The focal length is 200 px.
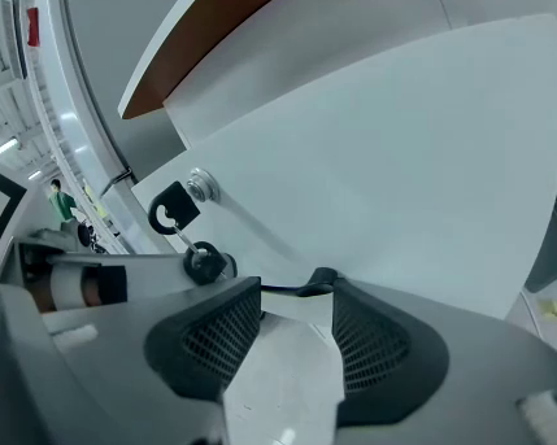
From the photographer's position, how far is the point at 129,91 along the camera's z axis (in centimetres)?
15.0

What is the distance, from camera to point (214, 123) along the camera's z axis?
0.667ft

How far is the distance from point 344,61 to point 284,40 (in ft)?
0.17

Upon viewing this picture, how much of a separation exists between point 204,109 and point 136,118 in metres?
0.38

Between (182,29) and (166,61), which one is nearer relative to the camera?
(182,29)

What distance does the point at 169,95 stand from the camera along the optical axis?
0.673 ft

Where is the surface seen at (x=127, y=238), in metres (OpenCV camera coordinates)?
(-0.578, 0.078, 0.683)

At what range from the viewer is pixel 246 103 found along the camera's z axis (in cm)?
16.8

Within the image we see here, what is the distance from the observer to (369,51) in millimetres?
94

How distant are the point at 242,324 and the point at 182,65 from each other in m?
0.22

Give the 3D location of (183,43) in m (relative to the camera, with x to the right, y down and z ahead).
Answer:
(-0.081, -0.137, 0.111)

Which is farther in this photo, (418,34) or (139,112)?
(139,112)

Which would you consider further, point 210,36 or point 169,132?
point 169,132

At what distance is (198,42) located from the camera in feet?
0.39

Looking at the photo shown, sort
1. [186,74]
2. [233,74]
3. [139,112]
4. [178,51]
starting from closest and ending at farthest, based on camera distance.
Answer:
[178,51] < [233,74] < [186,74] < [139,112]

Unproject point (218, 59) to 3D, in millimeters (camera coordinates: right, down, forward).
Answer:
(-61, -151, 146)

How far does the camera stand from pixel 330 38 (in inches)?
3.88

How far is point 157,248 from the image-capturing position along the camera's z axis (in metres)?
0.47

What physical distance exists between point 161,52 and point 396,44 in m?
0.17

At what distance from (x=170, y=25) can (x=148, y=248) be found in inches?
23.11

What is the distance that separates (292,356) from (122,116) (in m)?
0.74

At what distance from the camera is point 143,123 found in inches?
16.82

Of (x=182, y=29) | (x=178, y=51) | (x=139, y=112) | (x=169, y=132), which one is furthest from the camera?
(x=169, y=132)
